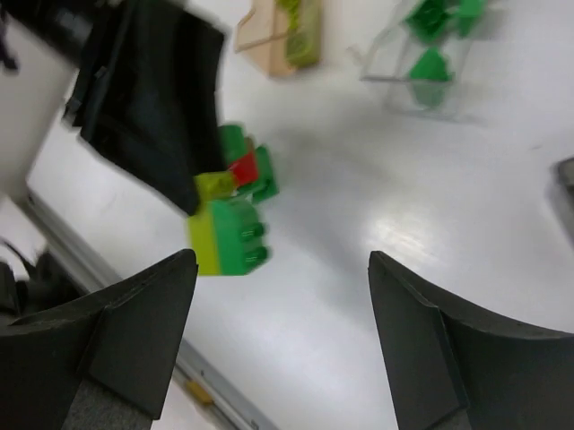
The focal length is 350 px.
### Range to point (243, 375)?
37.3 cm

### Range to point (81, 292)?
50.3 cm

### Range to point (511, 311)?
27.8 cm

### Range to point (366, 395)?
31.4 cm

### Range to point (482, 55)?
32.5 cm

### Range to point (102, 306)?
8.5 cm

